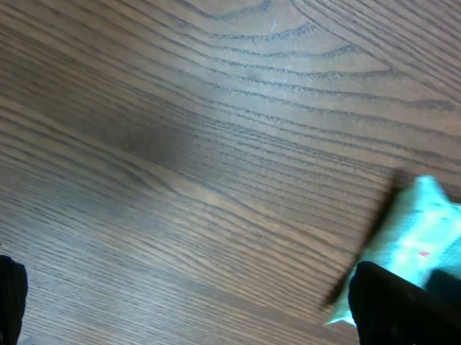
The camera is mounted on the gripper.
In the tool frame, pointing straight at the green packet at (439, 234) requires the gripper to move down.
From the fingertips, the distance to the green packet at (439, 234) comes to 0.220 m.
